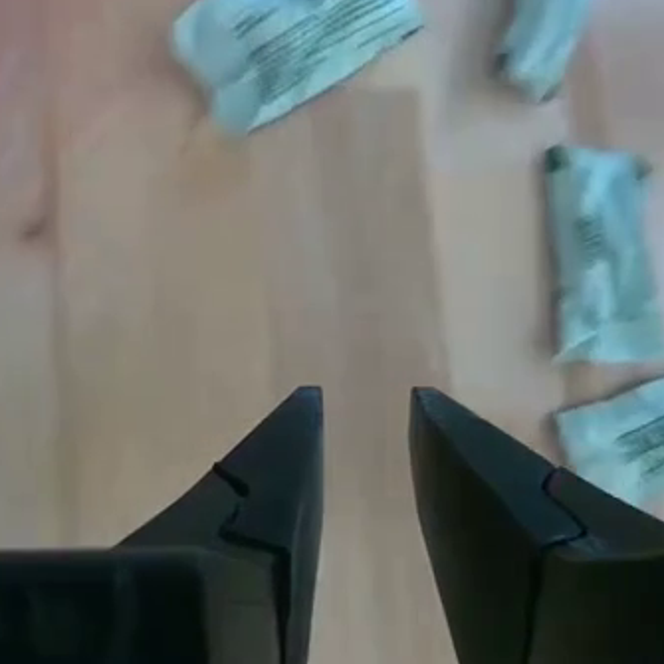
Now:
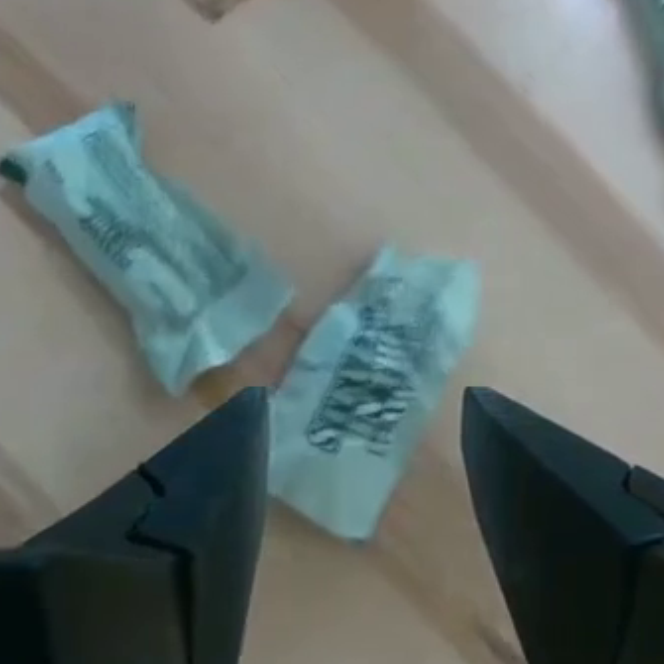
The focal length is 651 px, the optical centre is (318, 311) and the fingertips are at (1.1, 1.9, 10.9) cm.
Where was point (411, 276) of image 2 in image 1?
out of view
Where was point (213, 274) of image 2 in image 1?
[628, 306]
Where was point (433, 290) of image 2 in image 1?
out of view
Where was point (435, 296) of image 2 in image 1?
out of view
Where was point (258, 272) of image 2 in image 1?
[652, 323]
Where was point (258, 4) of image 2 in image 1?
out of view
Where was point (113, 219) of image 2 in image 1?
[602, 232]
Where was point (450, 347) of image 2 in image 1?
out of view
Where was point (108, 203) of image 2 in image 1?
[605, 220]
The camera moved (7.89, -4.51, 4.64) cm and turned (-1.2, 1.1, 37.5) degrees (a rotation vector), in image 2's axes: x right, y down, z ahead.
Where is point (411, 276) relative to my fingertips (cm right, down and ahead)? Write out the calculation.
In image 1: out of view, so can't triangulate
Estimated depth ≈ 13.0 cm
Right of the camera = (x − centre x) × depth / focal length = (411 − 318) × 13.0 / 651 = 1.9 cm
Down from the camera = (y − centre y) × depth / focal length = (276 − 311) × 13.0 / 651 = -0.7 cm
Offset = (right, down, depth) − fingertips = (1.9, -0.7, 13.0) − (1.1, 1.9, 10.9) = (0.8, -2.6, 2.1) cm
Between the fingers? no
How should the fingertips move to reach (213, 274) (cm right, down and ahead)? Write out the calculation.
In image 1: (628, 306)
Lens distortion: small
Corrected for the turn = (628, 306) rotated by (1.2, -1.1, -37.5) degrees = (544, 111)
Parallax in x = 544 − 213 = 331 px
Pixels from centre = 544 − 318 = 226 px
Depth = (focal length × move right − pixels from centre × move ahead) / parallax = (651 × 7.89 − 226 × 4.64) / 331 = (5136.39 − 1048.64) / 331 = 4087.75 / 331 = 12.3 cm
Right of the camera = (x − centre x) × depth / focal length = (213 − 318) × 12.3 / 651 = -2.0 cm
Down from the camera = (y − centre y) × depth / focal length = (274 − 311) × 12.3 / 651 = -0.7 cm
Offset = (right, down, depth) − fingertips = (-2.0, -0.7, 12.3) − (1.1, 1.9, 10.9) = (-3.1, -2.6, 1.4) cm
Between the fingers? no
